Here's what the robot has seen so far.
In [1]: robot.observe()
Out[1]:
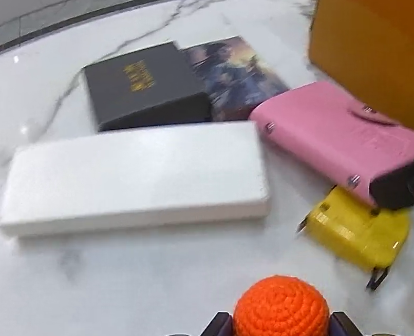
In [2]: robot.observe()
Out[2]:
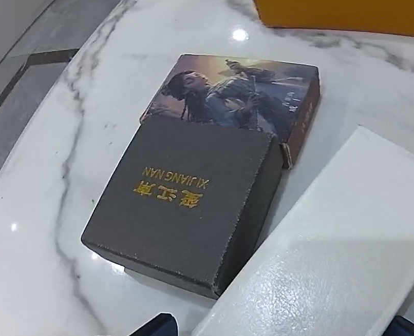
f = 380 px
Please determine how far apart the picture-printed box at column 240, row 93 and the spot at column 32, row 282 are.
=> Approximately 17.0 cm.
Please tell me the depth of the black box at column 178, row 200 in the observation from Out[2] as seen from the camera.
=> Approximately 15.8 cm.
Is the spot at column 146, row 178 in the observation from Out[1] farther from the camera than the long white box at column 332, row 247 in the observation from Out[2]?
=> Yes.
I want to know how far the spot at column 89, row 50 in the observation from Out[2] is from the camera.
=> Approximately 33.1 cm.
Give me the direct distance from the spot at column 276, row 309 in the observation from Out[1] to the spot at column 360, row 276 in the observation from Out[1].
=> Approximately 8.6 cm.
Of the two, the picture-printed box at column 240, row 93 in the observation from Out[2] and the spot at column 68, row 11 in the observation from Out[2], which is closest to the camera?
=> The picture-printed box at column 240, row 93 in the observation from Out[2].
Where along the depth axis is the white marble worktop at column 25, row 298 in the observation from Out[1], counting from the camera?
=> Approximately 19.3 cm.
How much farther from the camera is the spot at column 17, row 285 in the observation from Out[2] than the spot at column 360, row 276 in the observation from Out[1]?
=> 4.0 cm.
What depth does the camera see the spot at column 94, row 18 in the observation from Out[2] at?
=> Approximately 126.8 cm.
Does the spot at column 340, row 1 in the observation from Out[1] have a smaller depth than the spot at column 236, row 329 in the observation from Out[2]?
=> No.
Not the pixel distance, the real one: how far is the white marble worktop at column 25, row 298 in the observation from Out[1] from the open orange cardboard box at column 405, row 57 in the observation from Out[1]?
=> Approximately 27.0 cm.
